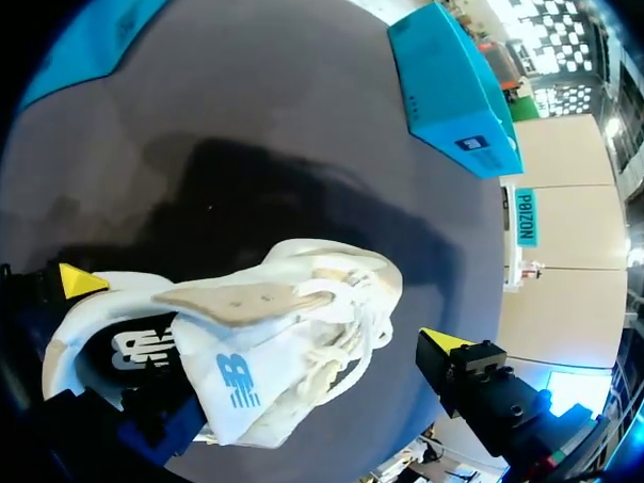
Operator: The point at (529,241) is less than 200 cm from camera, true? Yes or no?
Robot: Yes
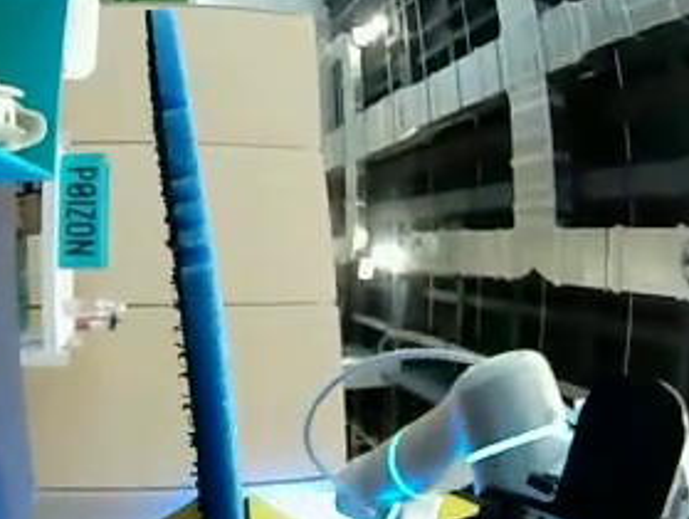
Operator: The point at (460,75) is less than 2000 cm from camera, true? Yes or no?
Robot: Yes
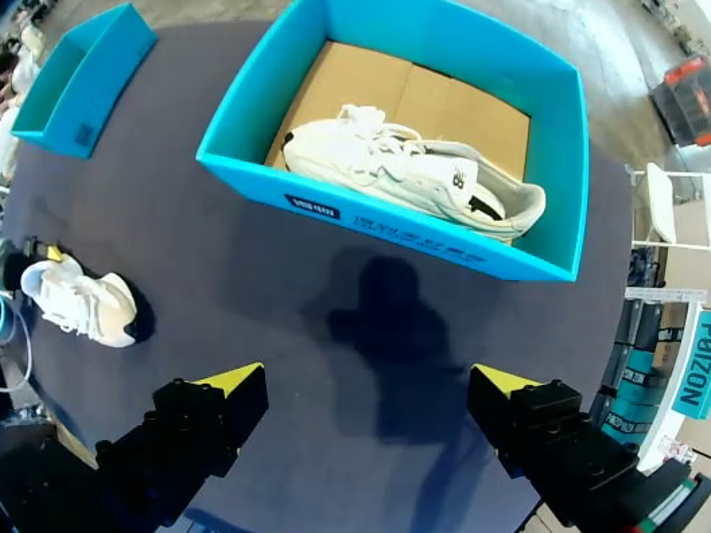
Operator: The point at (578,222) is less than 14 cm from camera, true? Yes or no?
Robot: No
